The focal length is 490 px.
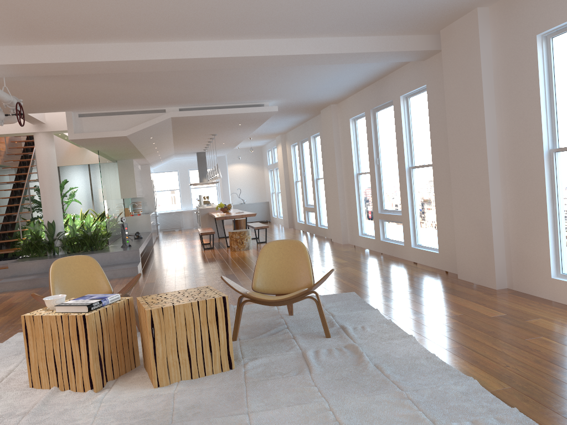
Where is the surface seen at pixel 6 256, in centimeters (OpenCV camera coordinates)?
(-509, 81, 902)

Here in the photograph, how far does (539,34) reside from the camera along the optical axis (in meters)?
4.21

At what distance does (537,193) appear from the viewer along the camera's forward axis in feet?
14.5

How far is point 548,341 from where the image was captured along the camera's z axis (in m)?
3.38

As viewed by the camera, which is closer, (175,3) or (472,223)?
(175,3)

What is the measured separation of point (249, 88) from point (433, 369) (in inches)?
206

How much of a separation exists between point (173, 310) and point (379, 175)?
539cm

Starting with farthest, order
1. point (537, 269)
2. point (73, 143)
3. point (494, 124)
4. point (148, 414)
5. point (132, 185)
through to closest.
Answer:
point (132, 185) > point (73, 143) > point (494, 124) > point (537, 269) > point (148, 414)

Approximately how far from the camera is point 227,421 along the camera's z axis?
2.61m

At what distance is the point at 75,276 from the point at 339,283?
9.74ft

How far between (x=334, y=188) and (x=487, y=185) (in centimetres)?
489

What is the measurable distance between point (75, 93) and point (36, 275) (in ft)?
10.6

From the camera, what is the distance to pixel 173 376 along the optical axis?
3.21 m

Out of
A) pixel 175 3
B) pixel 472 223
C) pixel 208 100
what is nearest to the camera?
pixel 175 3

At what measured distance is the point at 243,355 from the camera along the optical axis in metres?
3.63

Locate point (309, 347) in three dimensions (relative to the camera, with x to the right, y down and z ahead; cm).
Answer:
(19, 101, 368)

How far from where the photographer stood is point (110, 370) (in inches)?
131

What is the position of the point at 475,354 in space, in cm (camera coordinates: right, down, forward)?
(128, 95, 326)

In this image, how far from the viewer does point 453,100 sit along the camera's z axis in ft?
17.6

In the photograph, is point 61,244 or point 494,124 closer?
point 494,124

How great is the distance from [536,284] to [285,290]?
7.67 ft

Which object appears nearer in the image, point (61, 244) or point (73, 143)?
point (61, 244)

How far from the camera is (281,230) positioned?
13788 mm
